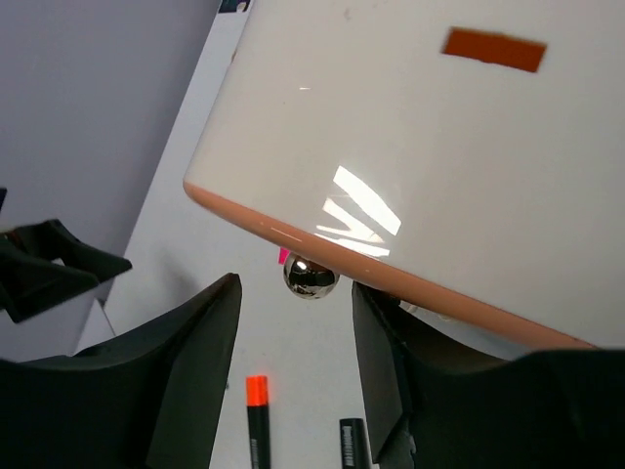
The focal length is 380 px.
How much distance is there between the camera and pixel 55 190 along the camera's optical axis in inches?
28.46

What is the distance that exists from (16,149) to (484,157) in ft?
2.665

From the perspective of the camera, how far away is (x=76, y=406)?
0.166 feet

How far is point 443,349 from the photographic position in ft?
0.259

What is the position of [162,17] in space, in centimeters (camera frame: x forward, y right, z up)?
(72.1, -28.7, 42.6)

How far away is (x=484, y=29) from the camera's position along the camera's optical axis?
0.301 feet

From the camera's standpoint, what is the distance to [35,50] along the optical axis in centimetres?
62.6

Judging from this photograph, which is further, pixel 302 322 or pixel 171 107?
pixel 171 107

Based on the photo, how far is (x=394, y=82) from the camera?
99 mm

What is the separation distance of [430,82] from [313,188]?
4.0 cm

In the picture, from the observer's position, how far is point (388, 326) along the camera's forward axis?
0.305 ft

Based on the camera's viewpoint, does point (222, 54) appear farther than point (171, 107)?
No

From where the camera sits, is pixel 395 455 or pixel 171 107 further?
pixel 171 107

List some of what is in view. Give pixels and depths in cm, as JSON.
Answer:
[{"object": "organiser", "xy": [410, 127], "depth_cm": 9.5}, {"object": "shiny knob", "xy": [311, 277], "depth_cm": 14.9}]

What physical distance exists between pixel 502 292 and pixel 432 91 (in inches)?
2.02

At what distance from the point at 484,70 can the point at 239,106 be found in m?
0.079

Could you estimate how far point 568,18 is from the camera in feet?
0.287

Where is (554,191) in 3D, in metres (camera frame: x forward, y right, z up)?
(0.086, 0.055, 0.011)
